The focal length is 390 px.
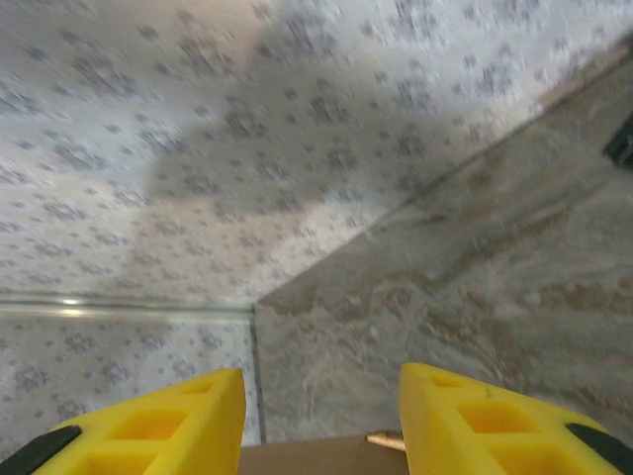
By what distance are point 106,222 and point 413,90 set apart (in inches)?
16.44

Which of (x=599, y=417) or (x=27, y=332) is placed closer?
(x=599, y=417)

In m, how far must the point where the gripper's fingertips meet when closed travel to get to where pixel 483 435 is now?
0.041

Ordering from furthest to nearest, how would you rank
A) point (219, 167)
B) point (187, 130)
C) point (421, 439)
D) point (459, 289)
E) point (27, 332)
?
point (27, 332) → point (459, 289) → point (219, 167) → point (187, 130) → point (421, 439)

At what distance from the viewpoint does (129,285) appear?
0.710m

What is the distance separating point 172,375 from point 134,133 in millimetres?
568

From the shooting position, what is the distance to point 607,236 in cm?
37.8

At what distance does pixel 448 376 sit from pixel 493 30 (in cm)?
35.4

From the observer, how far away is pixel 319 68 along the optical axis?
345mm

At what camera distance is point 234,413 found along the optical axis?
86 mm

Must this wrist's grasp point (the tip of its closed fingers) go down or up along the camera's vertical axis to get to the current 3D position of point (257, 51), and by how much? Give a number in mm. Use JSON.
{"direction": "up", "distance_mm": 190}

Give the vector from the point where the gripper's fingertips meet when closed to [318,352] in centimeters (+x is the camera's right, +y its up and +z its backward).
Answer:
(0.1, -17.5, -61.4)

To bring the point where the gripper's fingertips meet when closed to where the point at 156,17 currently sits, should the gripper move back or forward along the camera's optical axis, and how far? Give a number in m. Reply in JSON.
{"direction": "forward", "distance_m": 0.187}

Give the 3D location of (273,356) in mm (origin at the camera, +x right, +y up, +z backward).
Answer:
(-95, -253, -823)

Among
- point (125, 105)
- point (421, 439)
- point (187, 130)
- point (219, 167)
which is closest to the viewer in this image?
point (421, 439)

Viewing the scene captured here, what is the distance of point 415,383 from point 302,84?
1.078 feet

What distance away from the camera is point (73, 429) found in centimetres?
6.4

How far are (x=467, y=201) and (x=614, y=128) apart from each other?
17.2 centimetres

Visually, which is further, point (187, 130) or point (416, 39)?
point (187, 130)

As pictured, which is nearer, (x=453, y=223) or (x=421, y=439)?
(x=421, y=439)

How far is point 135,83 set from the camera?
32.8 centimetres

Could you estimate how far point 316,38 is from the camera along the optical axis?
0.317 metres

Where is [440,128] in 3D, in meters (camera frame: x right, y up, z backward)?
(0.142, 0.127, -0.446)

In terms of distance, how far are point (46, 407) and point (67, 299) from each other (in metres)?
0.182

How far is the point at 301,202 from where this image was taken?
0.547 m

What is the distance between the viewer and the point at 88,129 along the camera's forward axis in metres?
0.363

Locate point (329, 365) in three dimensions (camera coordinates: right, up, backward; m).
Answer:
(0.021, -0.224, -0.677)
